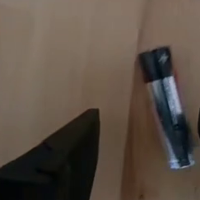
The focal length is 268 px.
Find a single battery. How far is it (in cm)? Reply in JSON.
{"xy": [168, 106], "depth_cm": 12.1}
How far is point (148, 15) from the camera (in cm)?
12.8
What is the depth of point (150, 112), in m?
0.124
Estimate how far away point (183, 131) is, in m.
0.121
